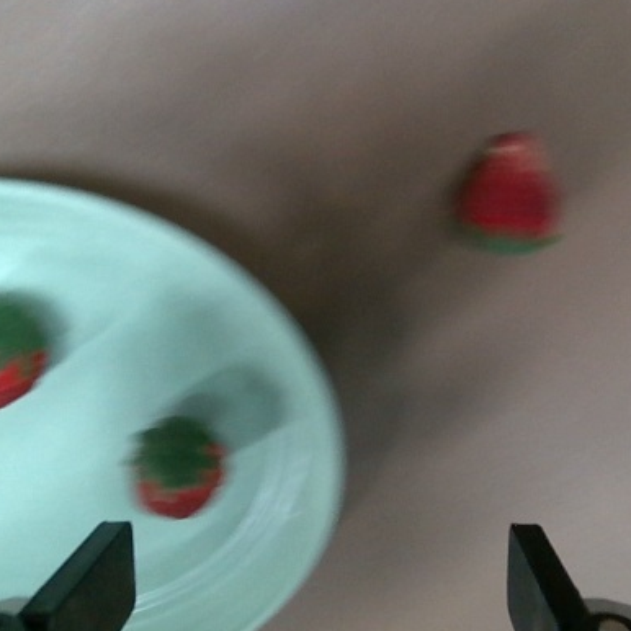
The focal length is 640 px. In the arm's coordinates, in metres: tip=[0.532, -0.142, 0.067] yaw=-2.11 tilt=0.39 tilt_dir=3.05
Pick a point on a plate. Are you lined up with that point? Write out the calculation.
Plate: at (264, 391)
Going straight down, the gripper lands at: (305, 427)
Offset right in the image ≈ -0.013 m
Offset up in the image ≈ 0.008 m
Image right, in the arm's axes = (cos(yaw), sin(yaw)) = (cos(-2.11), sin(-2.11)) = (-0.513, -0.858)
Image up, in the arm's axes = (-sin(yaw), cos(yaw)) = (0.858, -0.513)
Move = offset right × image right + offset up × image up = -0.013 × (-0.513, -0.858) + 0.008 × (0.858, -0.513) = (0.014, 0.007) m
Goal = tip + move = (0.532, -0.142) + (0.014, 0.007) = (0.546, -0.135) m
Length of the move = √(0.014² + 0.007²) = 0.016 m
Lined up (within 0.02 m)? 0.016 < 0.02, so yes
